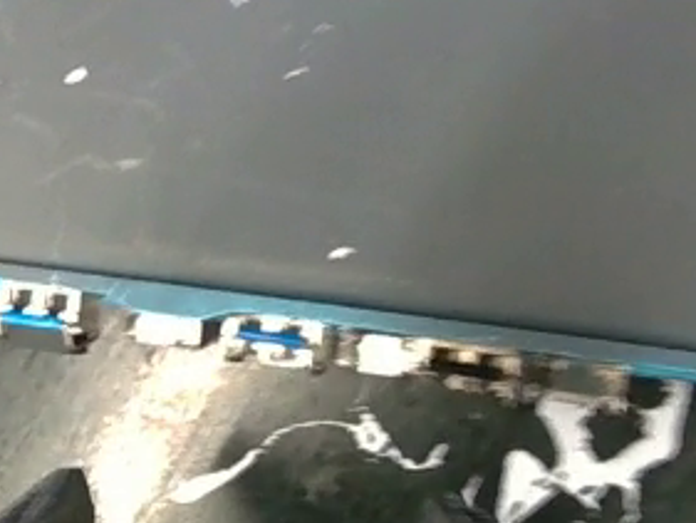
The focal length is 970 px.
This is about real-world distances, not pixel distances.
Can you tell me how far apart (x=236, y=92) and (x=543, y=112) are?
0.131 feet

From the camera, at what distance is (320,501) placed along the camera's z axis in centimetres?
17.0

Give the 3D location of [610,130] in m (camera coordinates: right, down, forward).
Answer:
(0.031, -0.015, 0.124)

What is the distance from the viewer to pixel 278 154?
0.431 feet

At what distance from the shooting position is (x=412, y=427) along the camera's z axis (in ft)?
0.550

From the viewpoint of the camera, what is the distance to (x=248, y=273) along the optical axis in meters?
0.131

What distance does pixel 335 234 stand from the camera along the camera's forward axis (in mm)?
129

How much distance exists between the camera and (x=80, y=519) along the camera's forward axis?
0.458 ft

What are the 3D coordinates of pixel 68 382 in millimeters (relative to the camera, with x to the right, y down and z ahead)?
(-54, 23, 181)

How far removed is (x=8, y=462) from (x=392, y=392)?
0.077 meters

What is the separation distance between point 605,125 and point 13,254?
0.082 m

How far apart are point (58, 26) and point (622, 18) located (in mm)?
75

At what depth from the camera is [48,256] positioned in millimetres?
136

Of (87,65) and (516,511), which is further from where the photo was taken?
(516,511)

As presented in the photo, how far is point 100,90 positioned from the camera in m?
0.137

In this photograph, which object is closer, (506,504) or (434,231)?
(434,231)

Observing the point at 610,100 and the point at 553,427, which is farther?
the point at 553,427

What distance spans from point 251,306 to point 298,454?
5.0 centimetres

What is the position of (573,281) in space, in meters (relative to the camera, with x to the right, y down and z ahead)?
(0.027, 0.003, 0.123)

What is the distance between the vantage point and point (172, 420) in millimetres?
176
